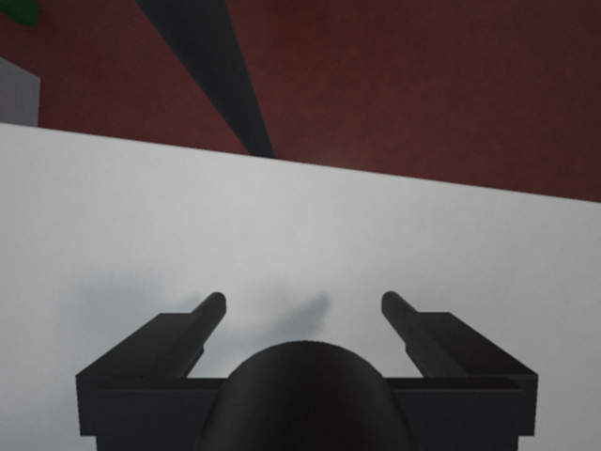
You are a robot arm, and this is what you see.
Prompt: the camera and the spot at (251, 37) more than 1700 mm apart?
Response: No.

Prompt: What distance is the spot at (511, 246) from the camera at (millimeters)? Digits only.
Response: 240

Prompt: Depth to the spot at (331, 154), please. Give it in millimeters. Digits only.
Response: 1145

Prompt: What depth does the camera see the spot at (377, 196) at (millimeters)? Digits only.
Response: 233

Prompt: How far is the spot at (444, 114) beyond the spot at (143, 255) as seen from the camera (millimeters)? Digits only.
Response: 922

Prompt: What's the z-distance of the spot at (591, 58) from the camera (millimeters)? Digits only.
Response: 1158

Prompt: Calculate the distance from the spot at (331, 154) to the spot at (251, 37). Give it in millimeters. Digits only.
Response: 668

